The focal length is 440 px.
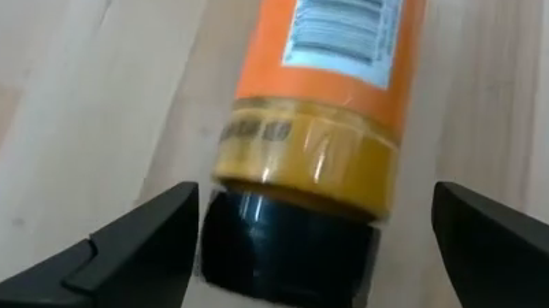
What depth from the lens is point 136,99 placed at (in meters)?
0.14

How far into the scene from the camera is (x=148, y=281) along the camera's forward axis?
0.252ft

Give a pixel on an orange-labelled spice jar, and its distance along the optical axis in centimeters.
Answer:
(326, 106), 9.7 centimeters

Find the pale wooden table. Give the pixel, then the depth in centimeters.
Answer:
(3,49), 13.8 centimeters

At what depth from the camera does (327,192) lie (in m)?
0.09

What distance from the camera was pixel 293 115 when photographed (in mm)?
97

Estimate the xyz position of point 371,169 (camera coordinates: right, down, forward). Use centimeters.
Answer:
(2.1, 0.3, 9.8)

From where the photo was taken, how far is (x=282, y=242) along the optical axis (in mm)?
94

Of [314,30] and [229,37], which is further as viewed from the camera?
[229,37]

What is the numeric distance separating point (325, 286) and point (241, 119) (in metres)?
0.04

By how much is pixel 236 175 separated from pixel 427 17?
0.11m

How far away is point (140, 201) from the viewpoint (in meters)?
0.14

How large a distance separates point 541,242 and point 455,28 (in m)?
0.11

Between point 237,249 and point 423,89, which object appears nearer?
point 237,249

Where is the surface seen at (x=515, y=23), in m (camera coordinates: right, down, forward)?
(0.093, -0.050, 0.166)

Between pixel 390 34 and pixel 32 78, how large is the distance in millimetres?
109

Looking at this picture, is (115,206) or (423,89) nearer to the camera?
(115,206)

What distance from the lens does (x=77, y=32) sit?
0.466 feet

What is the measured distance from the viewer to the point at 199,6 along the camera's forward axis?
5.88 inches
